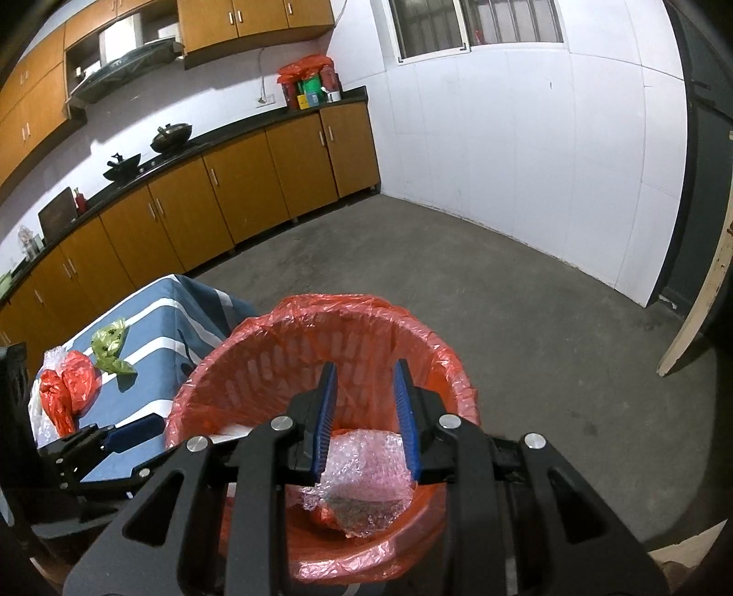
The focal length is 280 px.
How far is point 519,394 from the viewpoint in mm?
677

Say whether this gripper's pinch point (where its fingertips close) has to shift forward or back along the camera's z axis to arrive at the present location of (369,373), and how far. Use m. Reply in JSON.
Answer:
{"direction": "forward", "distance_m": 0.220}

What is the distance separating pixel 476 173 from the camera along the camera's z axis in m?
1.287

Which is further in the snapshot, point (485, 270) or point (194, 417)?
point (485, 270)

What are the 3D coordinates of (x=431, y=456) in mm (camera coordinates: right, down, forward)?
(18, 44, 68)

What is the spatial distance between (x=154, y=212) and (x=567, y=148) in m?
2.122

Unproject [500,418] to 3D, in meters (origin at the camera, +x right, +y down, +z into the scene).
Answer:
(0.357, 0.320, 0.639)

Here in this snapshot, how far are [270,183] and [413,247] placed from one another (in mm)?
1005

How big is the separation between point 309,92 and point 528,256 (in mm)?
1872

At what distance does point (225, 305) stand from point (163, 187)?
122.3 centimetres

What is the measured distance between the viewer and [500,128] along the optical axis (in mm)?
1017

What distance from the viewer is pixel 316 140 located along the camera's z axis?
1644 mm

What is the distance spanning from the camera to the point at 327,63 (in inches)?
64.77

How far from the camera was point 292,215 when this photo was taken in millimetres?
1823

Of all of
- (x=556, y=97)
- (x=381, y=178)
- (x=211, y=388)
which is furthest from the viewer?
(x=381, y=178)

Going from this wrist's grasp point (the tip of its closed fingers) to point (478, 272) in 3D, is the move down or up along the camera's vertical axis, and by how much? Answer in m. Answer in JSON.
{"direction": "up", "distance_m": 0.145}

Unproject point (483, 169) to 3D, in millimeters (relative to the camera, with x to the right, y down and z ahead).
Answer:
(590, -646, 1237)

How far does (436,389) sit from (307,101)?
7.183 ft

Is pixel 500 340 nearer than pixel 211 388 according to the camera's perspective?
No

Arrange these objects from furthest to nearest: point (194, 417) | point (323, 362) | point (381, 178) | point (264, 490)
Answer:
point (381, 178) > point (323, 362) > point (194, 417) > point (264, 490)

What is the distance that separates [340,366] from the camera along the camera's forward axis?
35.5 centimetres

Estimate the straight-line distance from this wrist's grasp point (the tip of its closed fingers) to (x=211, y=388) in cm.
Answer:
22.6

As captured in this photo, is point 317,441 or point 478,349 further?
point 478,349

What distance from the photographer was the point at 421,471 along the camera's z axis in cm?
6.4

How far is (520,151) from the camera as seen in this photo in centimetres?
99.6

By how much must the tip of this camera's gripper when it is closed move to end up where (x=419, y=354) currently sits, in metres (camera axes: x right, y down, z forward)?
(0.051, 0.019, 0.139)

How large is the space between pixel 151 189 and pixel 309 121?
42.50 inches
